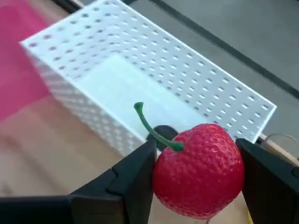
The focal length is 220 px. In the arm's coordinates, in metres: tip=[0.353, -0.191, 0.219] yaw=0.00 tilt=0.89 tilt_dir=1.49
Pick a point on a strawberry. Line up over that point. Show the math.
Strawberry: pixel (199, 171)
Spot straight below the gripper: (200, 151)
Offset right in the image ≈ -0.005 m
Offset up in the image ≈ -0.016 m
Image right, in the arm's axes = (cos(yaw), sin(yaw)) = (cos(0.00), sin(0.00)) = (1.000, 0.000)
Image up, in the arm's axes = (-sin(yaw), cos(yaw)) = (0.000, 1.000)
Move = offset right · image right + offset up · image up = -0.005 · (1.000, 0.000) + (-0.016) · (0.000, 1.000) = (-0.005, -0.016) m
Goal = tip + move = (0.353, -0.191) + (-0.005, -0.016) = (0.348, -0.207) m
Distance to move = √((-0.005)² + (-0.016)²) = 0.017 m
Lined up before the move (within 0.02 m)? 0.017 < 0.02, so yes
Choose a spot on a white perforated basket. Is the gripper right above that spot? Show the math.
White perforated basket: pixel (166, 82)
Spot straight below the gripper: (200, 151)
Offset right in the image ≈ -0.012 m
Offset up in the image ≈ 0.199 m
Image right, in the arm's axes = (cos(yaw), sin(yaw)) = (cos(0.00), sin(0.00)) = (1.000, 0.000)
Image up, in the arm's axes = (-sin(yaw), cos(yaw)) = (0.000, 1.000)
Move = offset right · image right + offset up · image up = -0.012 · (1.000, 0.000) + 0.199 · (0.000, 1.000) = (-0.012, 0.199) m
Goal = tip + move = (0.353, -0.191) + (-0.012, 0.199) = (0.341, 0.008) m
Distance to move = √((-0.012)² + 0.199²) = 0.199 m
Lined up (within 0.02 m)? 0.199 ≥ 0.02, so no
